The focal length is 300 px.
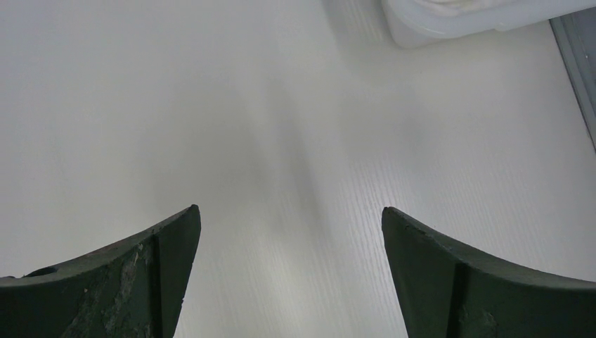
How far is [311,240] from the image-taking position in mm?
291

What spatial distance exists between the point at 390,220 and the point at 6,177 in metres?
0.384

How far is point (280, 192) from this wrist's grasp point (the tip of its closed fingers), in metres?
0.148

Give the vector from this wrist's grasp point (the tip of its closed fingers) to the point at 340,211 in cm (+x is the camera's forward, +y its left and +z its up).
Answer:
(14.3, -4.4, -1.8)

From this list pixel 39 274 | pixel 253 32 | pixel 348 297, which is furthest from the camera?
pixel 253 32

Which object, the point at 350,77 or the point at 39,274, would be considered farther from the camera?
the point at 350,77

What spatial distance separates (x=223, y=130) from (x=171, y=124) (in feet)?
0.175

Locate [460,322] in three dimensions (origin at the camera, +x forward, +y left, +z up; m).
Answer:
(0.079, -0.043, -0.040)

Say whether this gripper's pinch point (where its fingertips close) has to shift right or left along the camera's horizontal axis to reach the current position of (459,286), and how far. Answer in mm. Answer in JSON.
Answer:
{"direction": "right", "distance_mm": 47}

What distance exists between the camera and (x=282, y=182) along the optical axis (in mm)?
297

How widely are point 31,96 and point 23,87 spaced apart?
0.046 feet

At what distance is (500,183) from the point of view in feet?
0.941

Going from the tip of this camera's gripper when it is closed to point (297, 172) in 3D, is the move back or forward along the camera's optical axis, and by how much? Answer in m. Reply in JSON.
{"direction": "forward", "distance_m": 0.148}

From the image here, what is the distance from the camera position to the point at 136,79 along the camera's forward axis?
1.022ft

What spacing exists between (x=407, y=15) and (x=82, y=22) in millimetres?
330

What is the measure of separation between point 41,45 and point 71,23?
0.039 meters

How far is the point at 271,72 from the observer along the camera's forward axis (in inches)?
12.04

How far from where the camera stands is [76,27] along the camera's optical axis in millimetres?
319

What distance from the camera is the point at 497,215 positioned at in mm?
285

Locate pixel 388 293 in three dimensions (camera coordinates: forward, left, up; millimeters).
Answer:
(284, -85, -115)

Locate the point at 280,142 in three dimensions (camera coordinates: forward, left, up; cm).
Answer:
(30.0, 1.7, 2.8)

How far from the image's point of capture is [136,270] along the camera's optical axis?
0.290ft

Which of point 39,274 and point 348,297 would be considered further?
point 348,297

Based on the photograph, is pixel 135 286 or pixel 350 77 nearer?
pixel 135 286

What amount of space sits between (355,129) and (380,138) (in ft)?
0.085

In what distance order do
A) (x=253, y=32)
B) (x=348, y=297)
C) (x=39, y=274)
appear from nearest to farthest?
(x=39, y=274), (x=348, y=297), (x=253, y=32)

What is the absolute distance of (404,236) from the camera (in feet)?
0.390
